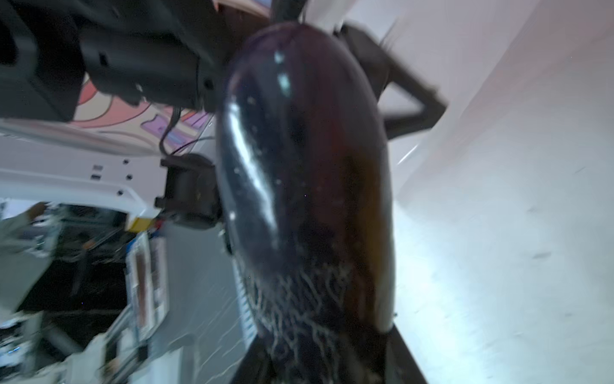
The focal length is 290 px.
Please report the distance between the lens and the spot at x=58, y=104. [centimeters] 14.8
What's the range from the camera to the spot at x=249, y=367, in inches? 3.0
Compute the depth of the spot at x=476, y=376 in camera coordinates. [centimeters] 22.0
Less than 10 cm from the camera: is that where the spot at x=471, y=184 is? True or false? false
